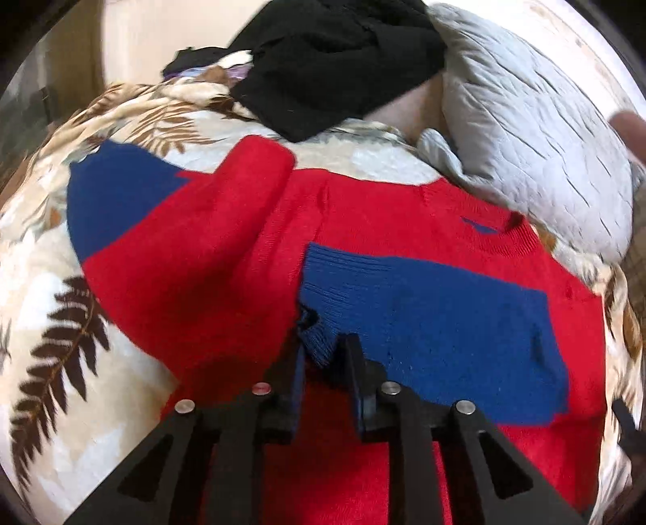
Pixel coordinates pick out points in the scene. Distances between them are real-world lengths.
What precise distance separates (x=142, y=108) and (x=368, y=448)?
20.01 inches

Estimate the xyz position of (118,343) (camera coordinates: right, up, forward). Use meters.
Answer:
(-0.116, -0.037, 0.102)

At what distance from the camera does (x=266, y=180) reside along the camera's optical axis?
0.457 feet

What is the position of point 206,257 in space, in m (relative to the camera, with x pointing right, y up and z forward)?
(-0.057, 0.010, 0.113)

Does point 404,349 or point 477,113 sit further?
point 477,113

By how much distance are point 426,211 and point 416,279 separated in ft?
0.281

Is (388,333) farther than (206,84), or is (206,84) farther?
(206,84)

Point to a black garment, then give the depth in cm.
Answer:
[334,65], 24.8 cm

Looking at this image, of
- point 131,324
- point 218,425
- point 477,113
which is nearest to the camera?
point 218,425

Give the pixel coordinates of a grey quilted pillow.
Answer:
(525, 141)

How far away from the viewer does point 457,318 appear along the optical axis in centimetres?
14.1

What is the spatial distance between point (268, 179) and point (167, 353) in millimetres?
113

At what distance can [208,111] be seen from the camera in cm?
27.1

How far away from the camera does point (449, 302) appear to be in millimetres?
147

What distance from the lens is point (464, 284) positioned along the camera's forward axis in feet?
0.521

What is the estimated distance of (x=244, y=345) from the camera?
11.3 centimetres

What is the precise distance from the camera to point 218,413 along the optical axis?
0.216ft

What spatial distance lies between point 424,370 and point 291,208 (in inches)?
5.32

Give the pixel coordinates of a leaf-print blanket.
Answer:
[44,306]

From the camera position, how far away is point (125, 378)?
0.094 meters
